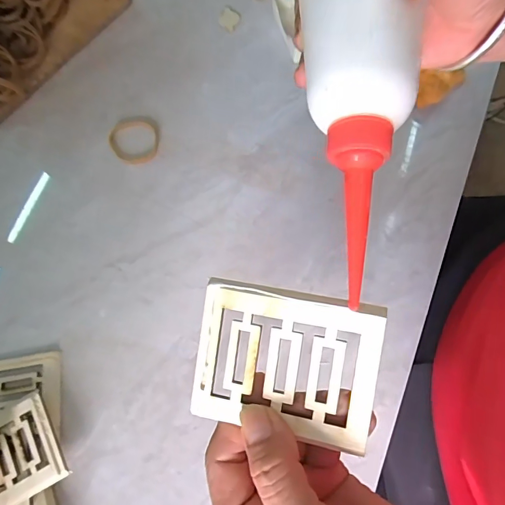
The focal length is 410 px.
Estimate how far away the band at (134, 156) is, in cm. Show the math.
Opposite edges: (108, 140), (159, 140)
Physical size ~ 4.9 cm
Size in the image = 159 - 108 = 51 px
Distance from the camera = focal length * physical size / size in the image = 410 * 4.9 / 51 = 39.4 cm
